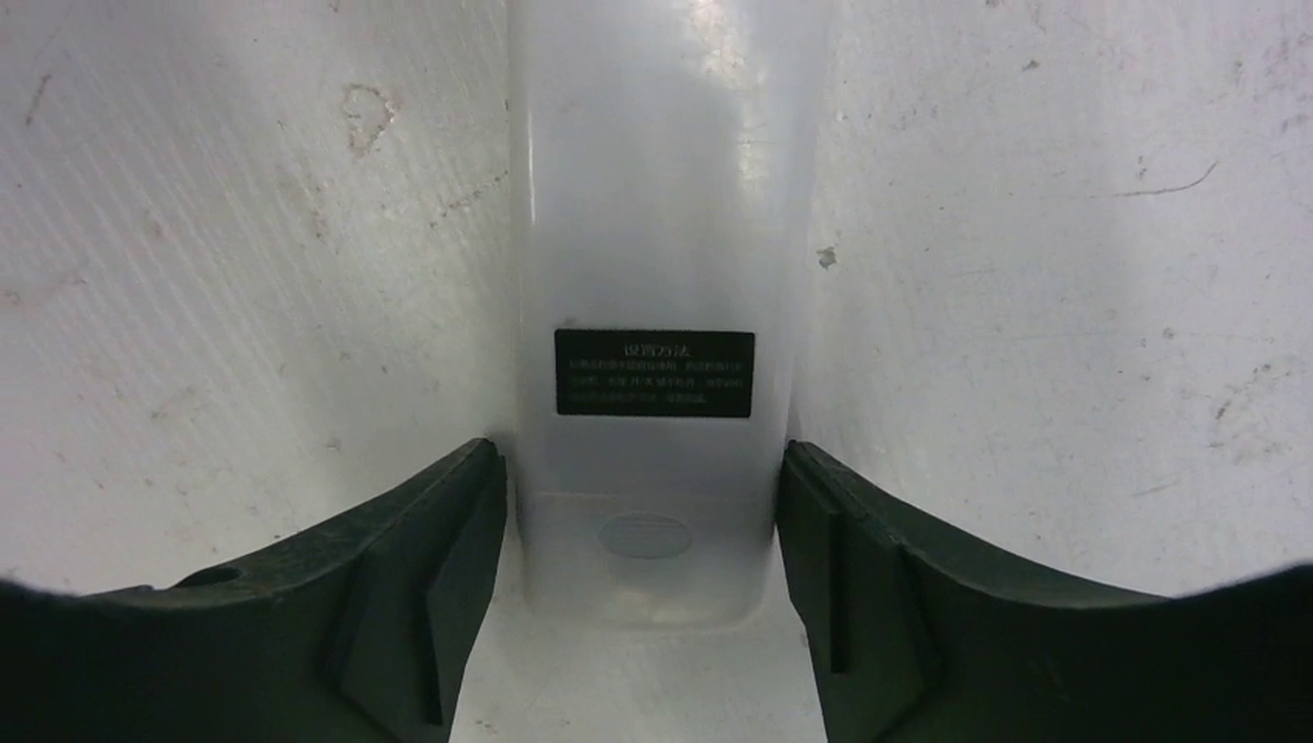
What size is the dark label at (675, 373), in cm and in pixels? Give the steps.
Real size ≈ 3.7 cm
Endpoints: (556, 372), (751, 375)
Apparent size = √((751 − 556)² + (375 − 372)²) = 195 px
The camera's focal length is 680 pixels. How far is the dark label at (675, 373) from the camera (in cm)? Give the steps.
Distance from the camera = focal length × real size / apparent size = 680 × 3.7 / 195 = 12.9 cm
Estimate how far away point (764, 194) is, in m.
0.120
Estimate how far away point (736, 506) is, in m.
0.137
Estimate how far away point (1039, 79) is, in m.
0.127
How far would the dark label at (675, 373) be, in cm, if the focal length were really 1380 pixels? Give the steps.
Distance from the camera = focal length × real size / apparent size = 1380 × 3.7 / 195 = 26.2 cm
